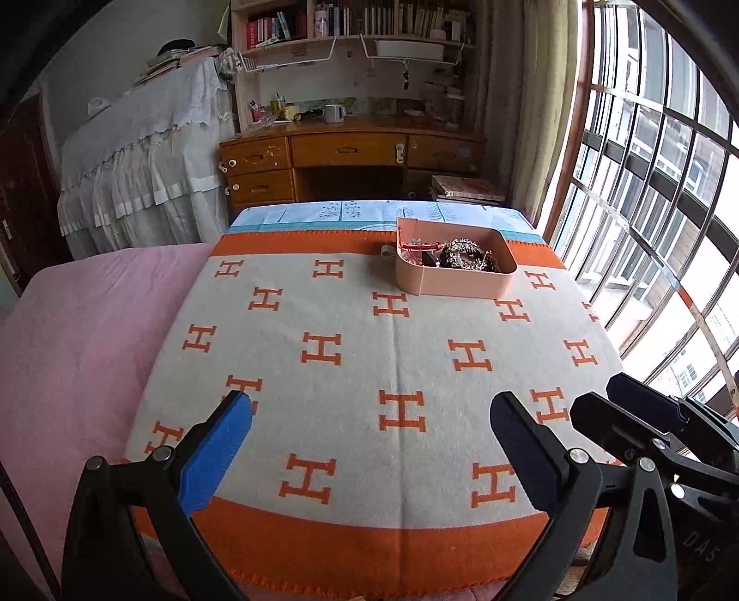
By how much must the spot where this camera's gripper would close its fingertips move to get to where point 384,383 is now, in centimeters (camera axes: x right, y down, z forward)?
(1.8, 4.0, 16.6)

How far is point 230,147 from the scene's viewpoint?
1018 mm

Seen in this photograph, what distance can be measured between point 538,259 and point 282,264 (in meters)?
0.459

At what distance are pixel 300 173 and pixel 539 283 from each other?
1.164 metres

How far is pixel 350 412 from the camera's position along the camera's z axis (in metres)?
0.274

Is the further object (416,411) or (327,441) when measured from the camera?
(416,411)

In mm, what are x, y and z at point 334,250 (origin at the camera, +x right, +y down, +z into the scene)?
(-56, -105, 466)

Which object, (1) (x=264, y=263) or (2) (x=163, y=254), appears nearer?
(1) (x=264, y=263)

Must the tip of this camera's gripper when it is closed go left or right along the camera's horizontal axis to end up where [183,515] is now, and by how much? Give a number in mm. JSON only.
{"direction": "left", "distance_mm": 43}

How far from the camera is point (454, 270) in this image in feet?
1.164

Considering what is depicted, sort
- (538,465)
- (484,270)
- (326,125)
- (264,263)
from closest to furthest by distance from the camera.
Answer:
1. (538,465)
2. (484,270)
3. (264,263)
4. (326,125)

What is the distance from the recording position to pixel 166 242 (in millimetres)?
1242

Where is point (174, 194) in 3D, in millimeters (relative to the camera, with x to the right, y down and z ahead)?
(-943, -583, 1064)

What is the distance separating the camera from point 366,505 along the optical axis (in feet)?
0.688

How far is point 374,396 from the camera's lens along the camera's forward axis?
287 millimetres

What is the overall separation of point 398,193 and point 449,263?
3.836 feet

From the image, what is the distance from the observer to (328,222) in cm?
53.7

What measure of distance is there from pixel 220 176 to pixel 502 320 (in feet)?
4.696

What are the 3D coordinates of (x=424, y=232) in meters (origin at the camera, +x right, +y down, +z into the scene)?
(0.095, -0.136, 0.457)

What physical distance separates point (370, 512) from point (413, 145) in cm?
122.1

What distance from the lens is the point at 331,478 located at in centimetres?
22.7

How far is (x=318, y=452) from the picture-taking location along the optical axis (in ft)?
0.803

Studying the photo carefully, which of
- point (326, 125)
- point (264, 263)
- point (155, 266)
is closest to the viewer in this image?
point (264, 263)

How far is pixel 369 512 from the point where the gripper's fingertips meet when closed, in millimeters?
158

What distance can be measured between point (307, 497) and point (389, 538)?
8.2 cm

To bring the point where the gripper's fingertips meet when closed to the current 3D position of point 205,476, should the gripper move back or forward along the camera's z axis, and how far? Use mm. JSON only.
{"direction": "back", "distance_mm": 63}

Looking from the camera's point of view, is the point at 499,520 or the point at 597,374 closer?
the point at 499,520
